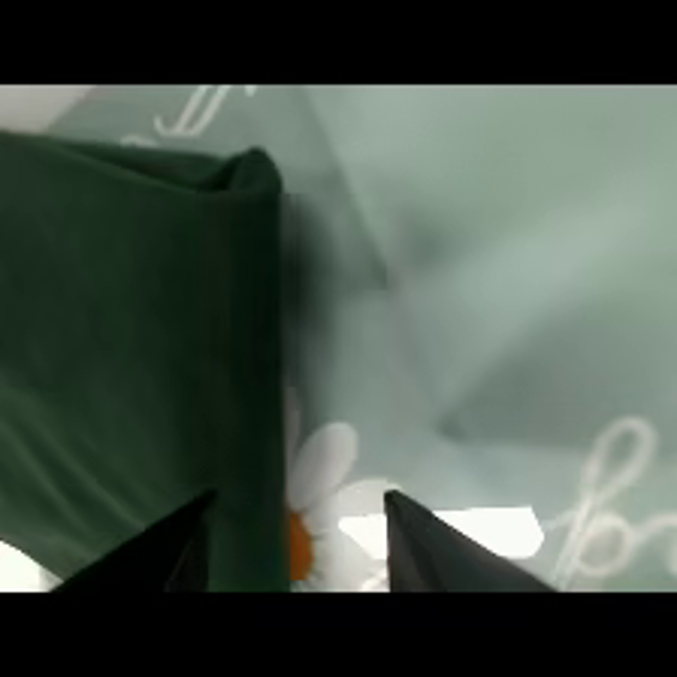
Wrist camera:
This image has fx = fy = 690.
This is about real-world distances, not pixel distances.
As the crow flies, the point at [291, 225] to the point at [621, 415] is 3.4in.
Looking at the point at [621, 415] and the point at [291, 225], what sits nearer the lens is the point at [621, 415].
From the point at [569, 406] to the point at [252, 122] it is 3.8in.
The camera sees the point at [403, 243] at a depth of 6.1in.
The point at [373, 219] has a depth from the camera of 6.2in.
